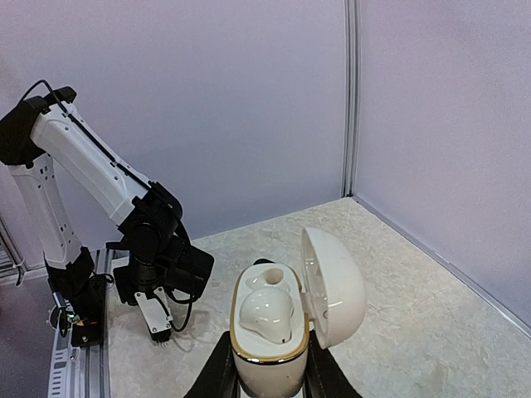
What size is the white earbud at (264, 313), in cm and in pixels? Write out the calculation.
Real size ≈ 1.4 cm
Edge pixels: (239, 312), (291, 316)
Apparent size = √((291 − 239)² + (316 − 312)²) = 52 px
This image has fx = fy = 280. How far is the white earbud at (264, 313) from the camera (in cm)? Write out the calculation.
Distance from the camera = focal length × real size ÷ apparent size = 280 × 1.4 ÷ 52 = 7.5 cm
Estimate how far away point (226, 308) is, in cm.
50.5
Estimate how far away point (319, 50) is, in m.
0.67
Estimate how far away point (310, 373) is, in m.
0.07
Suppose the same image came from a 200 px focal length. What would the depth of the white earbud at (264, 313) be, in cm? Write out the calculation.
Distance from the camera = focal length × real size ÷ apparent size = 200 × 1.4 ÷ 52 = 5.4 cm
